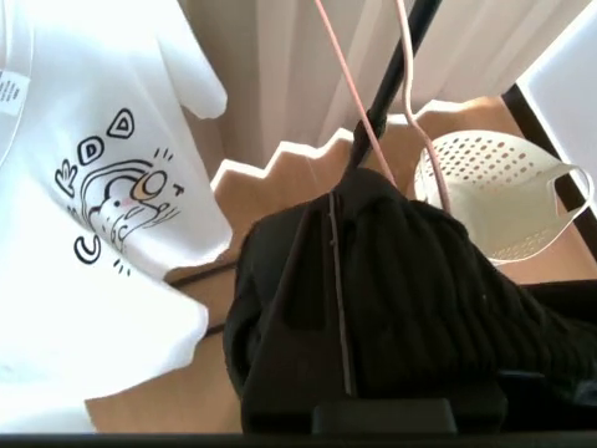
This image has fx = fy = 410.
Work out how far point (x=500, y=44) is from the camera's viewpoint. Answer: Seen from the camera, point (x=500, y=44) lies at a depth of 1.146m.
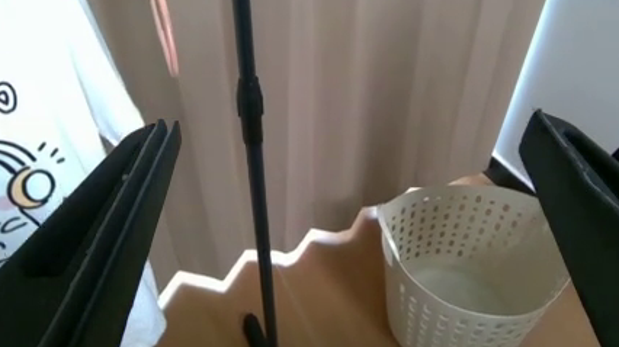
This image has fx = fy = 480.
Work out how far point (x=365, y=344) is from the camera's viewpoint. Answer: Seen from the camera, point (x=365, y=344) lies at a depth of 1.220m.
